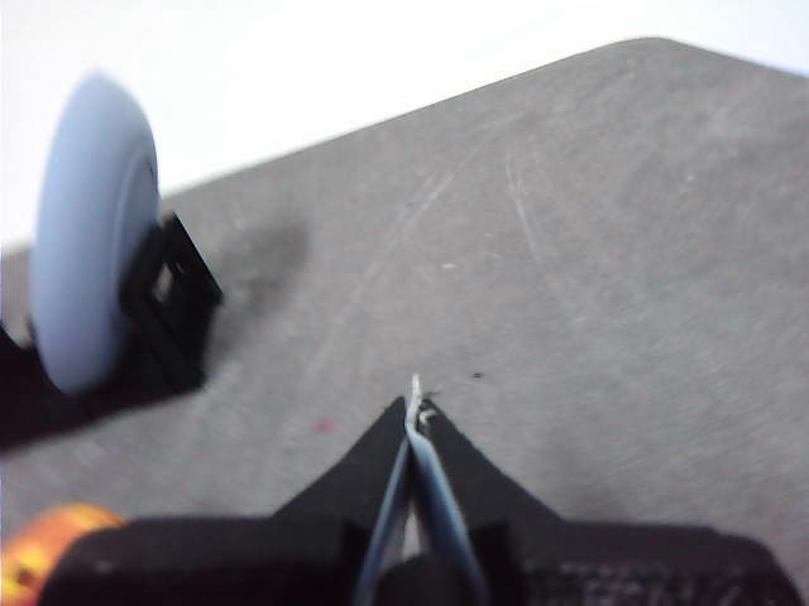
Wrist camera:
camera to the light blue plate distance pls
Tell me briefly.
It's roughly 30.0 cm from the lens.
